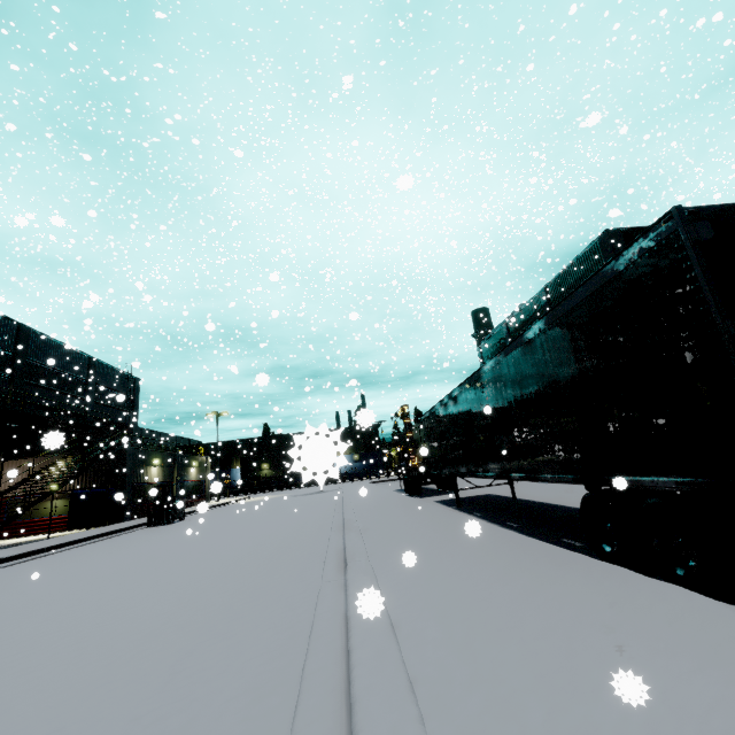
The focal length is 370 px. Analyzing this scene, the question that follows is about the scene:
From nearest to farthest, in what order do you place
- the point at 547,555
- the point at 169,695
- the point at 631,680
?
1. the point at 631,680
2. the point at 169,695
3. the point at 547,555

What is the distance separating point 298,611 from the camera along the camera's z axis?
14.9ft

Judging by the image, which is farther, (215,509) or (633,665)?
(215,509)

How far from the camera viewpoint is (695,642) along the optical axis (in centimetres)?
232

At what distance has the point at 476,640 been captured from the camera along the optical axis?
270 centimetres

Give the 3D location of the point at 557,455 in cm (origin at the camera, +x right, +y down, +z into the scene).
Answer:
(335, 155, 648)

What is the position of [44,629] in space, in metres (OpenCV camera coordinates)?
(-4.47, 3.63, 5.08)

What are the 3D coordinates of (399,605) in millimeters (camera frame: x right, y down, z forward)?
(307, 2314, 3568)

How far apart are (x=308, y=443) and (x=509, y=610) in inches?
124

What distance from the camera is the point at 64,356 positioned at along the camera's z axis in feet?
105

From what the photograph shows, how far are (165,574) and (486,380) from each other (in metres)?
8.44

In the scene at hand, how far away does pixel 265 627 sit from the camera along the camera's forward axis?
414 cm

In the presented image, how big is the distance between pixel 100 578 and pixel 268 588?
5.17 m

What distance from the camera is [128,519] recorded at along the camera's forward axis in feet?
81.5

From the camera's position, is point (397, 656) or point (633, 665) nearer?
point (633, 665)

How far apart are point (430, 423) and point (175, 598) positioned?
40.4 feet

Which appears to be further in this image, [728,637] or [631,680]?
[728,637]

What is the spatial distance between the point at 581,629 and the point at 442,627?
102 centimetres

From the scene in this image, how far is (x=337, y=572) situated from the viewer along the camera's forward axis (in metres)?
5.83

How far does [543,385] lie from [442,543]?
3.30m

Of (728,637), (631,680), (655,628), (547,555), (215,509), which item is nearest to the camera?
(631,680)

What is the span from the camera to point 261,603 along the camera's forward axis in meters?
5.04

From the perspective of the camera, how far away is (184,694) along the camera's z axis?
2982 mm
